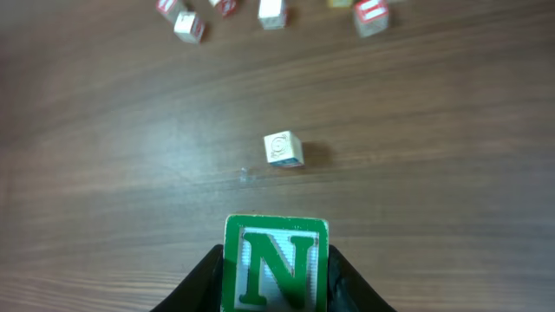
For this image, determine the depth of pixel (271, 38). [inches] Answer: That's 16.0 inches.
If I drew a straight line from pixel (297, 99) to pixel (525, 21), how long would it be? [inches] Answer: Roughly 10.7 inches in a straight line.
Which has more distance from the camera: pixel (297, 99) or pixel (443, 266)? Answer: Looks like pixel (297, 99).
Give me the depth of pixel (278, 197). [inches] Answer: Roughly 14.1 inches.
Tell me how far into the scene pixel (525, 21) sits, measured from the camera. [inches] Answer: It's 12.3 inches away.
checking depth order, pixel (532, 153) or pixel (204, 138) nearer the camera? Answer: Pixel (532, 153), I think.
